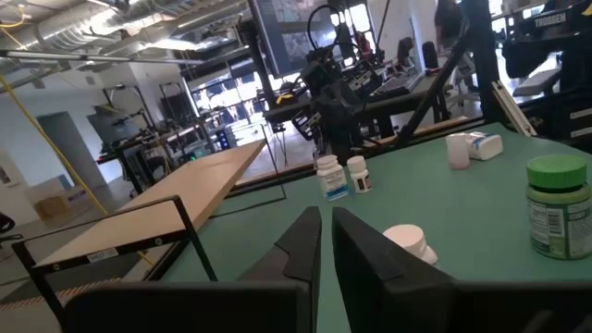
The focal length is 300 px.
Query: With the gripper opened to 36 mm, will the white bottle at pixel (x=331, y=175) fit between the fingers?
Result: Nope
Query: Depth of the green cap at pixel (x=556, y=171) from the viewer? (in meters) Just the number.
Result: 0.280
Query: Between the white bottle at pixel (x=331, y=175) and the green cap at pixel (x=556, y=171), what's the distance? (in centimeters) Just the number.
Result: 36.1
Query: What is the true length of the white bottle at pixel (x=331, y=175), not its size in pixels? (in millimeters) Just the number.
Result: 90
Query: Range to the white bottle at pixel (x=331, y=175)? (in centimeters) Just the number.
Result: 59.4
